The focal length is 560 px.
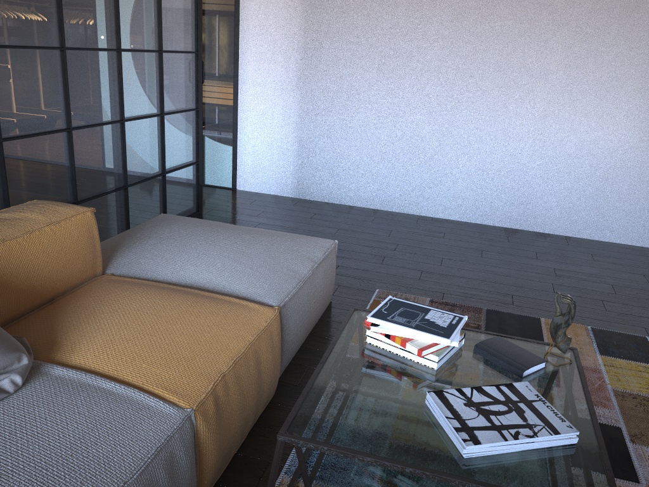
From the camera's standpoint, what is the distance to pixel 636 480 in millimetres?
1845

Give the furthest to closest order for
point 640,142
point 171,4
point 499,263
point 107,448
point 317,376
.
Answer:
point 640,142, point 499,263, point 171,4, point 317,376, point 107,448

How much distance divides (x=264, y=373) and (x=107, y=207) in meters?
1.73

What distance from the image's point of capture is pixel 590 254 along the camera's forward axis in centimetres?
409

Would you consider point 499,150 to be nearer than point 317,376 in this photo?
No

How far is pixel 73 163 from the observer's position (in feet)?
9.22

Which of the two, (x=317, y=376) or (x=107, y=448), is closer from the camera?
(x=107, y=448)

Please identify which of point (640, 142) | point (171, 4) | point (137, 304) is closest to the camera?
point (137, 304)

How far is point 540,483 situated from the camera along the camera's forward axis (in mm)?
1232

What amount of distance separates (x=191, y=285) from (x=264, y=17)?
3160 millimetres

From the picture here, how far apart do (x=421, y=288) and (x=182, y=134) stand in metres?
1.90

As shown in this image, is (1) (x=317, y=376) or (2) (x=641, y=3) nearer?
(1) (x=317, y=376)

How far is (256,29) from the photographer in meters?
4.69

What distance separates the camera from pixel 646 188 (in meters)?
4.23

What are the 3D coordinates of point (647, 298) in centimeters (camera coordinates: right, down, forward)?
(193, 31, 337)

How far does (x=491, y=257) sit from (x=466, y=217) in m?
0.85

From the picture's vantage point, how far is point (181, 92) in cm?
372

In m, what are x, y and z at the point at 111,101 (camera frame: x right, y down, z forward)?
(-1.15, -0.78, 3.04)

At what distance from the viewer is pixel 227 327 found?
6.10 ft

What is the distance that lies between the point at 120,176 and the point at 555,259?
2909 mm

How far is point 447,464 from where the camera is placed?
4.17ft

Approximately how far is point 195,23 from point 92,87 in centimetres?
115

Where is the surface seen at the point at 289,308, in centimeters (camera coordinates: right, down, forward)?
(-14, 24, 223)
